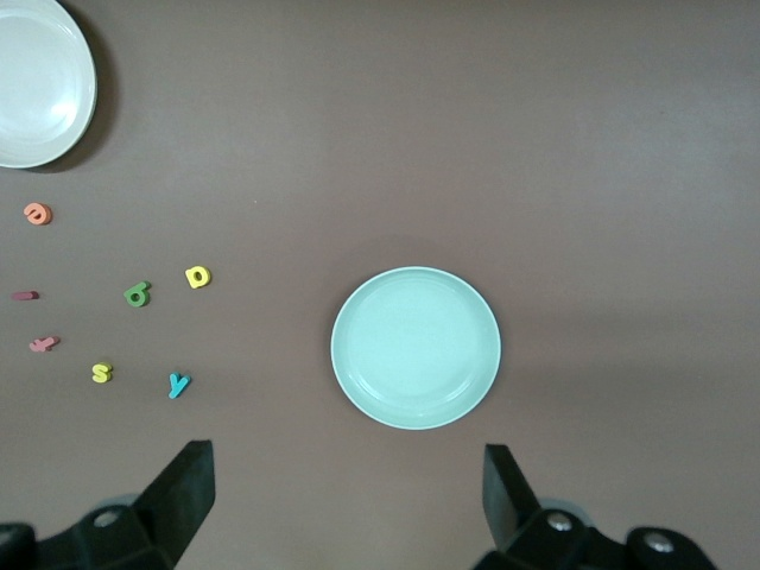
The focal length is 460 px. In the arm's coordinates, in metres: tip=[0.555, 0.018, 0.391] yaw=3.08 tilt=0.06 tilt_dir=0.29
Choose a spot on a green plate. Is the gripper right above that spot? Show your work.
Green plate: at (416, 346)
Spot straight below the gripper: (387, 292)
Error right in the image ≈ 0.033 m
Error up in the image ≈ -0.067 m
Image right, in the arm's axes = (cos(yaw), sin(yaw)) = (cos(3.08), sin(3.08)) = (-0.998, 0.062)
Image up, in the arm's axes = (-sin(yaw), cos(yaw)) = (-0.062, -0.998)
Move = error right × image right + error up × image up = 0.033 × (-0.998, 0.062) + (-0.067) × (-0.062, -0.998) = (-0.029, 0.069) m
Goal = tip + move = (0.555, 0.018) + (-0.029, 0.069) = (0.526, 0.087) m
Distance to move = √((-0.029)² + 0.069²) = 0.075 m
Lined up (within 0.02 m)? 0.075 ≥ 0.02, so no
